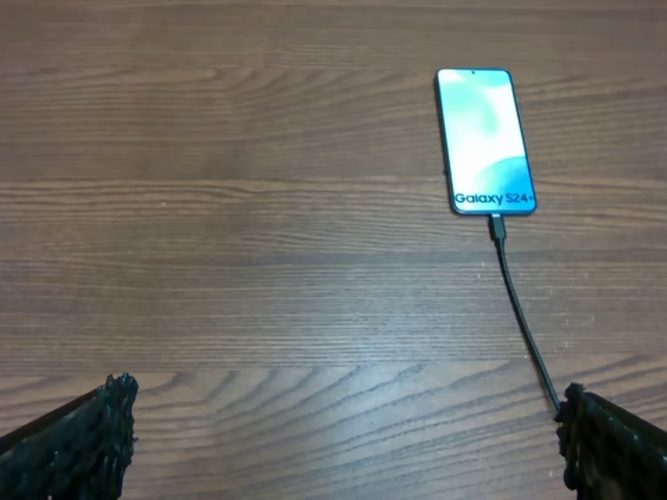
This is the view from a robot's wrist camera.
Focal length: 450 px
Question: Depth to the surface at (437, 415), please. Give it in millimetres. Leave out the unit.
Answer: 329

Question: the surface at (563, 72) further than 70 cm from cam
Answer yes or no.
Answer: No

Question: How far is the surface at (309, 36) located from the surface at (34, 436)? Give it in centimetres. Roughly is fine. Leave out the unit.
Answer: 46

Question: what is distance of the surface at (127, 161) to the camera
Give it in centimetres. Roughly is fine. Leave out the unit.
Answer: 40

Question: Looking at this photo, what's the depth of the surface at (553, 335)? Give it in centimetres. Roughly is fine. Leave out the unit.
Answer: 35

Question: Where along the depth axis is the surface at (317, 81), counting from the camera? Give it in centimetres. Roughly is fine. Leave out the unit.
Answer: 44

